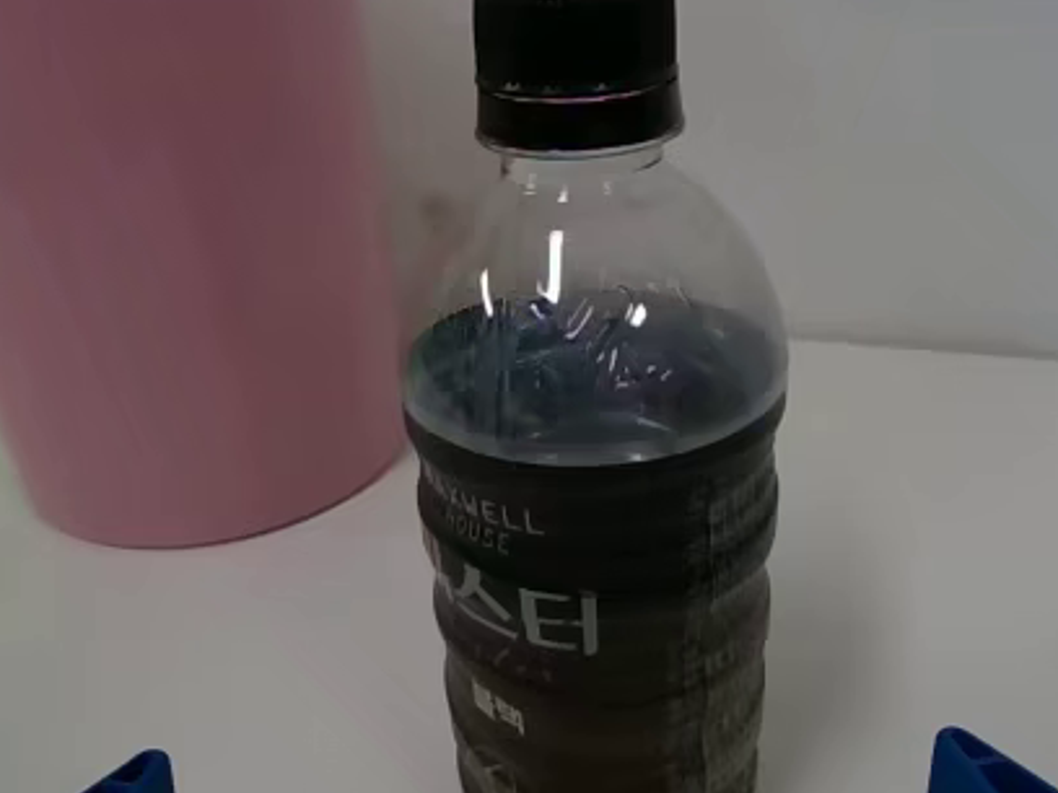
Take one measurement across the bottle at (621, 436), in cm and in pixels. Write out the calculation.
Actual size ≈ 6.2 cm
Edges: (411, 436), (776, 436)
Size in pixels = 776 - 411 = 365 px
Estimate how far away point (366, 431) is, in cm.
36.1
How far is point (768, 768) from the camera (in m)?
0.25
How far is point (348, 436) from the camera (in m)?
0.35
